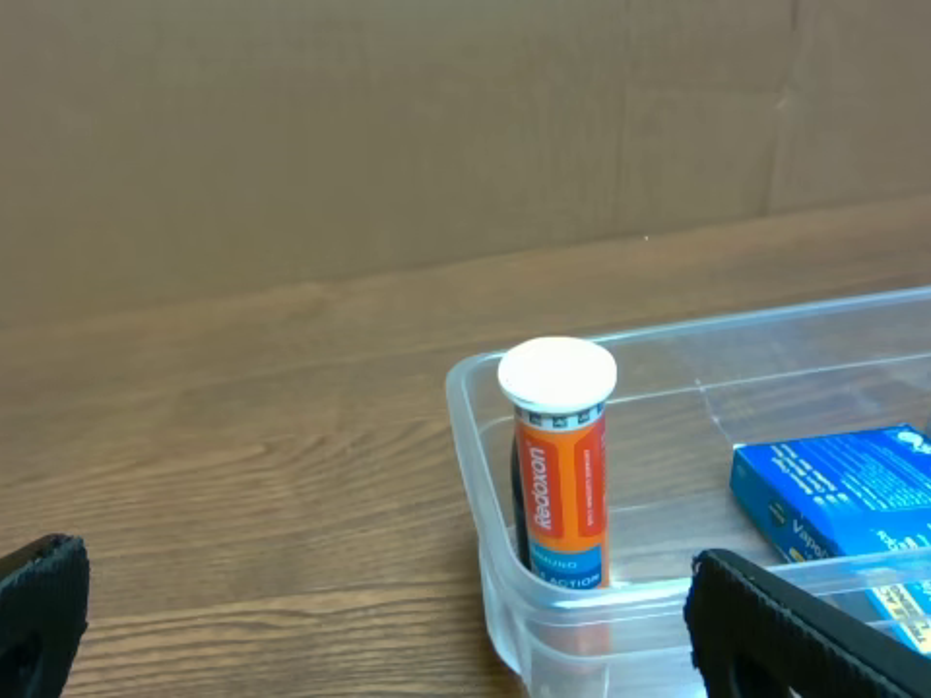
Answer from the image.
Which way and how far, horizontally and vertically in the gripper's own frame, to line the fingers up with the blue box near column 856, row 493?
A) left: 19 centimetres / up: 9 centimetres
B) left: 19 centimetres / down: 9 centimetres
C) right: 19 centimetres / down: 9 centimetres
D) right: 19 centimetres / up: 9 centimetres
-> C)
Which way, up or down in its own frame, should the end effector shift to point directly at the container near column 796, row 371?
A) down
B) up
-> A)
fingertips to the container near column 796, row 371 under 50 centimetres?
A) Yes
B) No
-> A)
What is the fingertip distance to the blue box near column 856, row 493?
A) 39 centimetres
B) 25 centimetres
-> B)
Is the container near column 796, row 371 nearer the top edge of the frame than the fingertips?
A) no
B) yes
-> B)
